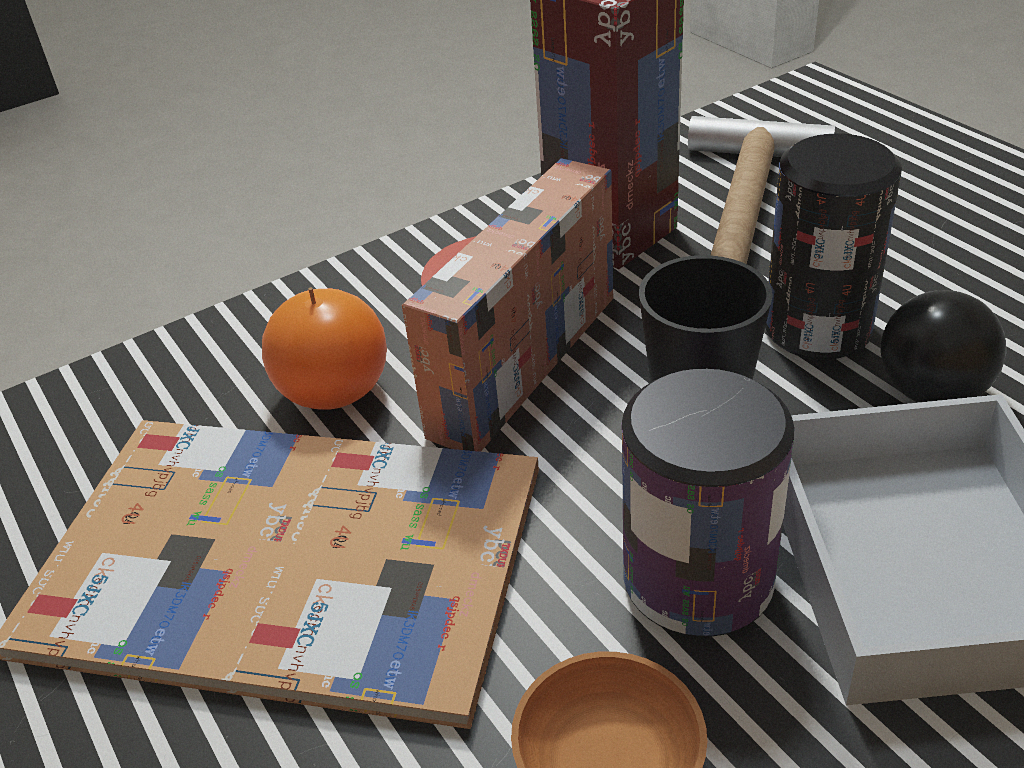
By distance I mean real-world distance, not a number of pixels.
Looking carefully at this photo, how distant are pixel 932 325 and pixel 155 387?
0.467 meters

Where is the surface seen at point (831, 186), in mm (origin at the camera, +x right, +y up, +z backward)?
(173, 107, -585)

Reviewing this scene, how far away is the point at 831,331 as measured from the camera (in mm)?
642

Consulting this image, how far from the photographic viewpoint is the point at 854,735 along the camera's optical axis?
0.470 meters

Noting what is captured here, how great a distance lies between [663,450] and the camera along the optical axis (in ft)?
1.494

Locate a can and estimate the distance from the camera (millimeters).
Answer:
[704,499], 449 millimeters

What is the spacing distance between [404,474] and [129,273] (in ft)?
6.177

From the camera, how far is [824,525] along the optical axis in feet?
1.828

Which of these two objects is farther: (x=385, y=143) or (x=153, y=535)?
(x=385, y=143)

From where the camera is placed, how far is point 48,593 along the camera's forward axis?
55.0cm

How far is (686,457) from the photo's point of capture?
1.480ft

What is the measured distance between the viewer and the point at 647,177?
72.9 cm

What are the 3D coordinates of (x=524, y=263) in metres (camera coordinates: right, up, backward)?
(0.007, 0.067, -0.599)

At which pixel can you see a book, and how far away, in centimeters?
(285,571), 55.0 centimeters

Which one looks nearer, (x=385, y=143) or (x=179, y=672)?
(x=179, y=672)

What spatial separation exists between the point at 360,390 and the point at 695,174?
1.152 feet

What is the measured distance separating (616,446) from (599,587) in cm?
10.2

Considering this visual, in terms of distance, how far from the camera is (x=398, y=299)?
0.743 metres

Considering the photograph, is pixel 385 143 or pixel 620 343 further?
pixel 385 143
